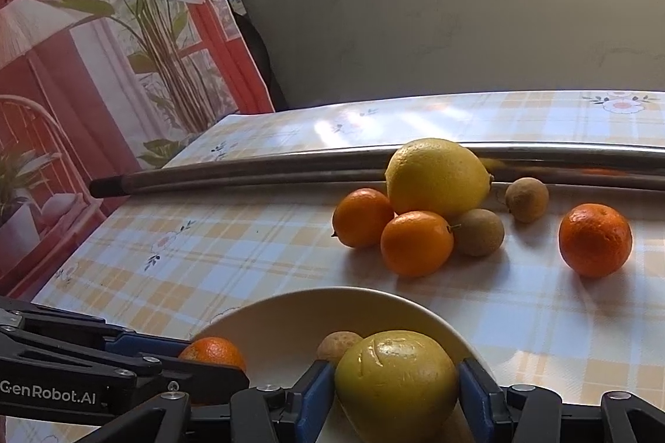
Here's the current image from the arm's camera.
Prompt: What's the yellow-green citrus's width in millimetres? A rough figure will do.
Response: 37 millimetres

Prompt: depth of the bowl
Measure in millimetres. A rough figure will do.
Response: 193 millimetres

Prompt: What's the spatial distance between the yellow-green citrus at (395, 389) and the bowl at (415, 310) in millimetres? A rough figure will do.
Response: 73 millimetres

